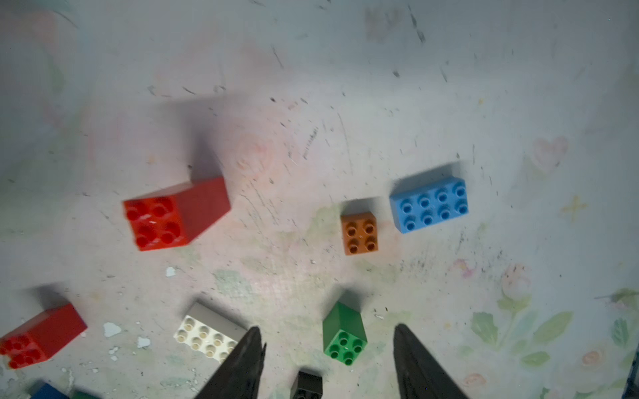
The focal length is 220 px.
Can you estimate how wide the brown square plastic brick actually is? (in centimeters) About 3.2 cm, judging by the image.
